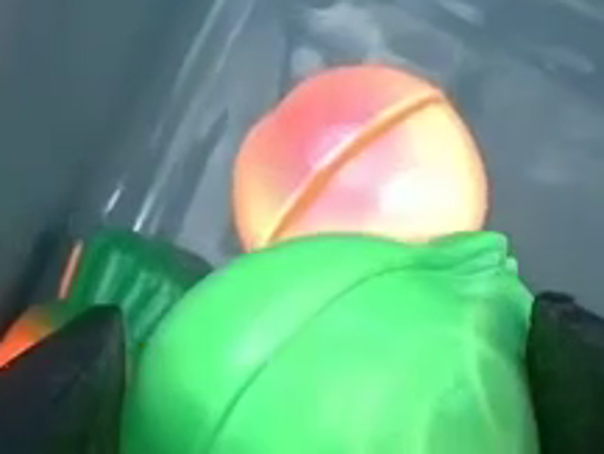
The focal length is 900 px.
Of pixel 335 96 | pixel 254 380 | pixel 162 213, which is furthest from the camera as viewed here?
pixel 162 213

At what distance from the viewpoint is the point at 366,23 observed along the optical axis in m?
0.226

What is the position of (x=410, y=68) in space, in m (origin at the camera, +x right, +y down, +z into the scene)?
(0.026, -0.039, 0.224)

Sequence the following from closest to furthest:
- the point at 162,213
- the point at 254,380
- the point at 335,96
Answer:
the point at 254,380
the point at 335,96
the point at 162,213

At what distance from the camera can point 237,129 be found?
224mm

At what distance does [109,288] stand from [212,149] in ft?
0.155

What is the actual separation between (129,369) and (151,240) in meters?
0.102

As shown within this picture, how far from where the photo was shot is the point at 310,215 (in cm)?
17.8

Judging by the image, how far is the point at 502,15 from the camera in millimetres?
224

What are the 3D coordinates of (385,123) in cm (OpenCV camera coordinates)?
(1.6, -2.0, 17.8)

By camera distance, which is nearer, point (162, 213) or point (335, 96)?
point (335, 96)

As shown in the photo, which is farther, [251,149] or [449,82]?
[449,82]

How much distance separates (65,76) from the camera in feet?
0.598

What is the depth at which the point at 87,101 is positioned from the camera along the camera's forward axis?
0.642ft

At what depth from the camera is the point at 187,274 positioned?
0.195 m

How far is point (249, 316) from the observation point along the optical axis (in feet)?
0.324

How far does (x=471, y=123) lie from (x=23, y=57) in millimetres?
109

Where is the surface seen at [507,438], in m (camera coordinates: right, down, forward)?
(0.022, 0.022, 0.099)

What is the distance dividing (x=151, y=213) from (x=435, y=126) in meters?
0.078

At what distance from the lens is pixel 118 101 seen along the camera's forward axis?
8.26 inches

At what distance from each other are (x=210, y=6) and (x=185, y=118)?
0.095 ft

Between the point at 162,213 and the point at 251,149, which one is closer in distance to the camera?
the point at 251,149
